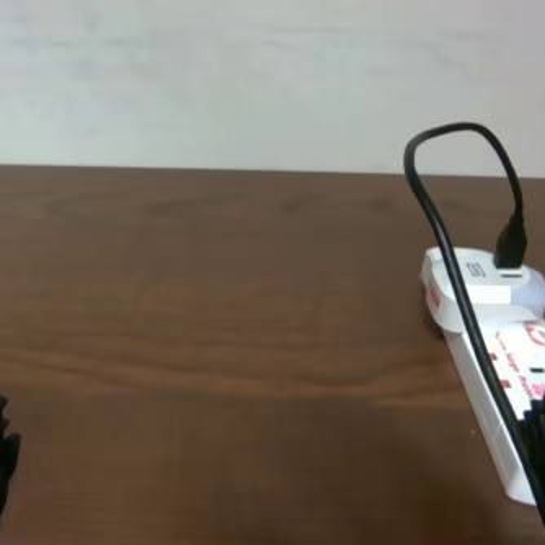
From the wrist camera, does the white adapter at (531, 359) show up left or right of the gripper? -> right
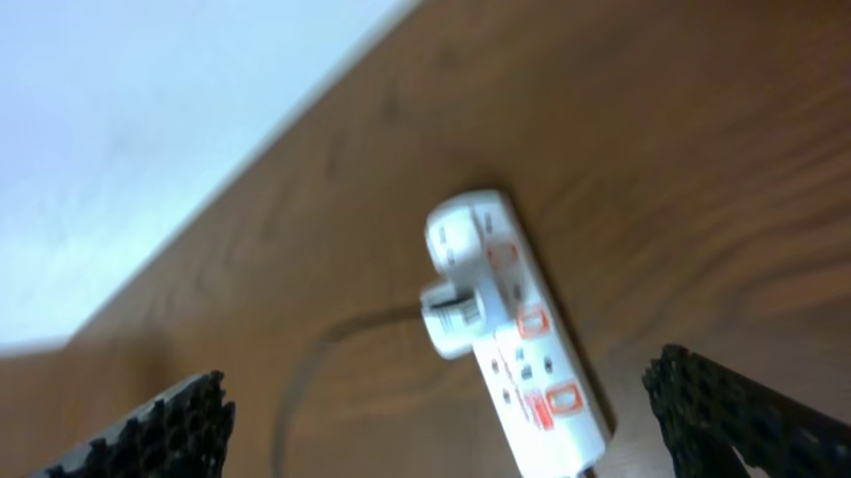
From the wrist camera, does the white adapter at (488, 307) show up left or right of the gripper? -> right
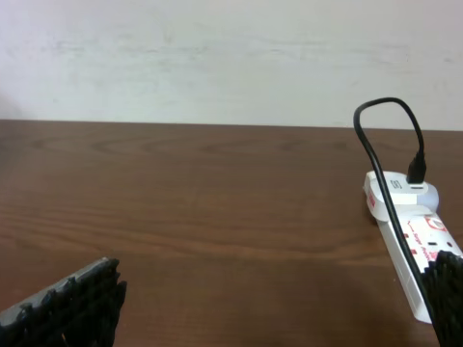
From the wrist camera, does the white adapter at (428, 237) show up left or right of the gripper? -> right
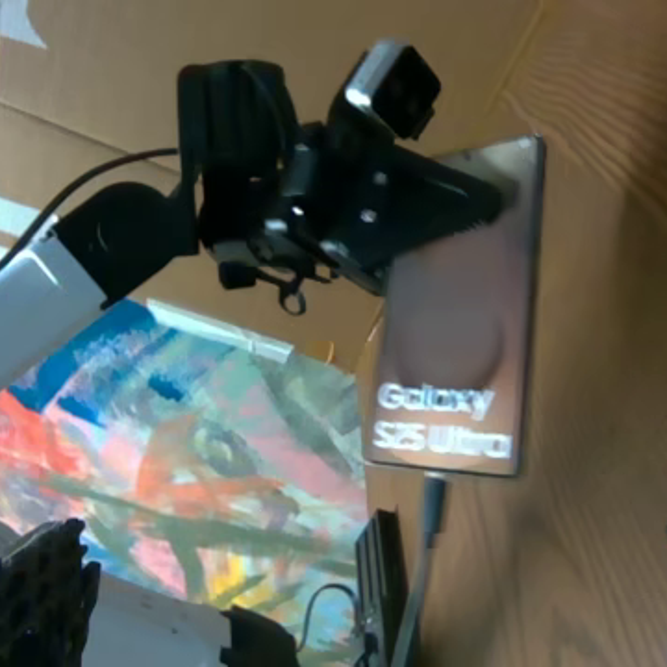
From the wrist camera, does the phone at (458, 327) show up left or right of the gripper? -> right
